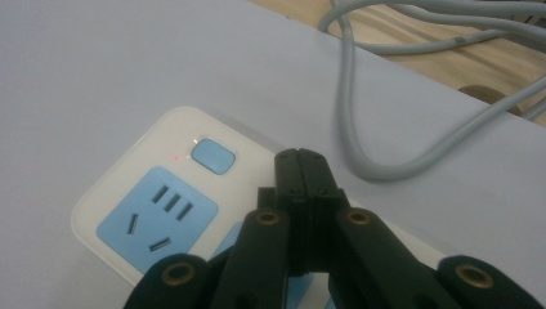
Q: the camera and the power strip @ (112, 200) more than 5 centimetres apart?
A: Yep.
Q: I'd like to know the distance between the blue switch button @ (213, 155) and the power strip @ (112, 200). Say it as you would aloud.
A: Four centimetres.
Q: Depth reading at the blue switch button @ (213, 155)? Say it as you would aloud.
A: Twelve centimetres.
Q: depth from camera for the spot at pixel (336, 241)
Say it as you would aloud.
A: Seven centimetres.
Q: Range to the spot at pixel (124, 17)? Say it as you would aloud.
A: Twenty centimetres.
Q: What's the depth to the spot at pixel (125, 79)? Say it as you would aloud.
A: Seventeen centimetres.
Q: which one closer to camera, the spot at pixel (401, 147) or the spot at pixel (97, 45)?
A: The spot at pixel (401, 147).
